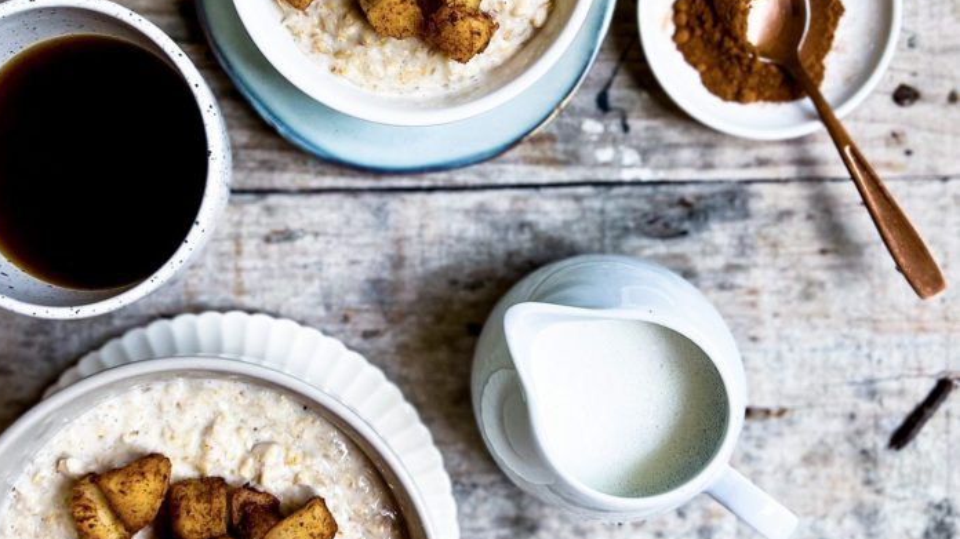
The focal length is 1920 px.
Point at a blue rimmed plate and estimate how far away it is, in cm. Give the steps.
Pixel: (367, 134)
Edge pixels: (202, 24), (575, 91)
Span in the image = sqrt((575 - 202)**2 + (91 - 24)**2) = 379 px
Physical span ~ 12.9 cm
Distance = focal length * physical span / span in the image = 1920 * 12.9 / 379 = 65.4 cm
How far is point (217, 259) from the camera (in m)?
0.681
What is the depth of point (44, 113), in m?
0.639
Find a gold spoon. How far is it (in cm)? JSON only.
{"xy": [778, 40], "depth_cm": 66.8}
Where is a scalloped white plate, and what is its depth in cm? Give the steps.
Pixel: (301, 367)
Edge pixels: (137, 327), (444, 468)
Span in the image = sqrt((444 - 137)**2 + (468 - 327)**2) = 338 px
Physical span ~ 11.6 cm
Distance = focal length * physical span / span in the image = 1920 * 11.6 / 338 = 65.9 cm
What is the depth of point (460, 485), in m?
0.684
